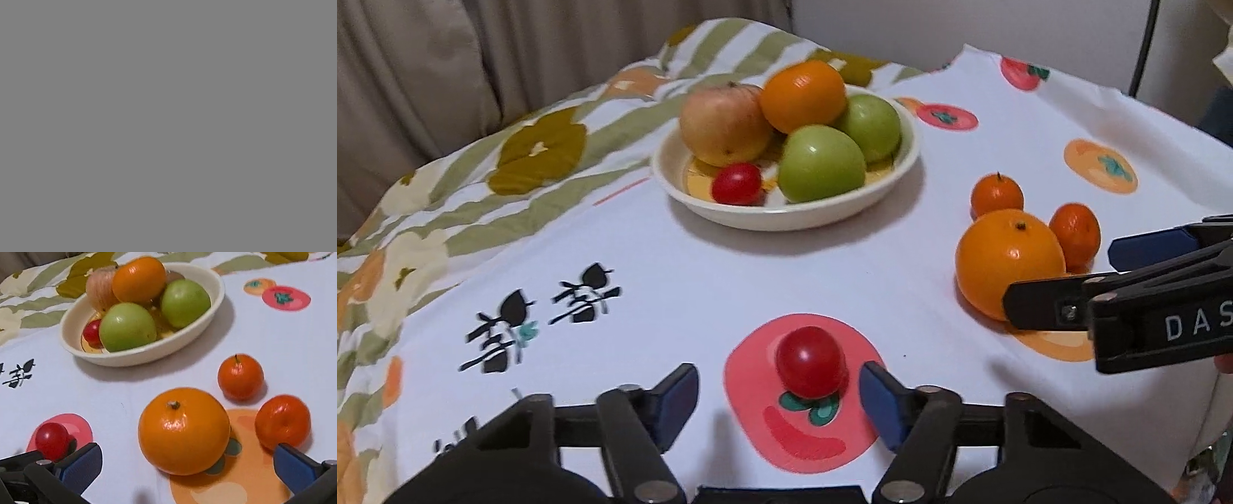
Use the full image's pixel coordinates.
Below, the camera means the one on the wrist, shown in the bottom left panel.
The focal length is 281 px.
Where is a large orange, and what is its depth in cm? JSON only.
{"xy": [184, 430], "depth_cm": 16.8}
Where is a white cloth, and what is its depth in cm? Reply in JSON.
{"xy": [331, 329], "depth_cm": 26.8}
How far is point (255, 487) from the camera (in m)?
0.176
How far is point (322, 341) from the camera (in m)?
0.259
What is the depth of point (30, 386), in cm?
30.1
